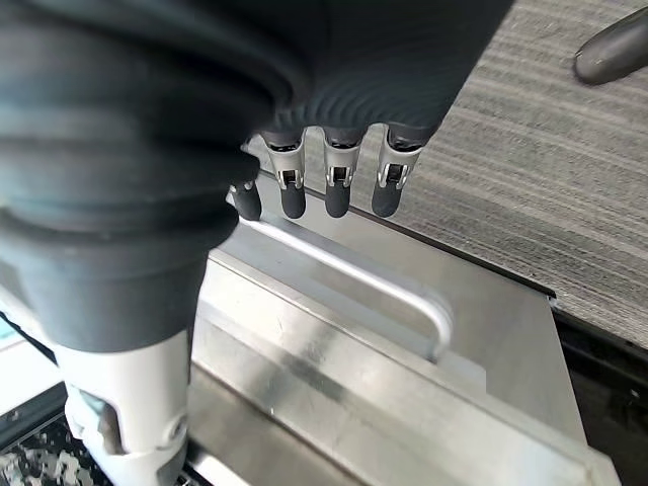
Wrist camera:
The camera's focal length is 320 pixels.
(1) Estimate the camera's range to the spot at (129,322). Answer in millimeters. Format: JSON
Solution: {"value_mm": 54}
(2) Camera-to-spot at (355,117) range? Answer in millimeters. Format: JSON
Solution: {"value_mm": 78}
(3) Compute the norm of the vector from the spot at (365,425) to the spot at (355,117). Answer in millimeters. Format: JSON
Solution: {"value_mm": 101}
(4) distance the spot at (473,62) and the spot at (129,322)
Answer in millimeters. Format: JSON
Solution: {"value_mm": 88}
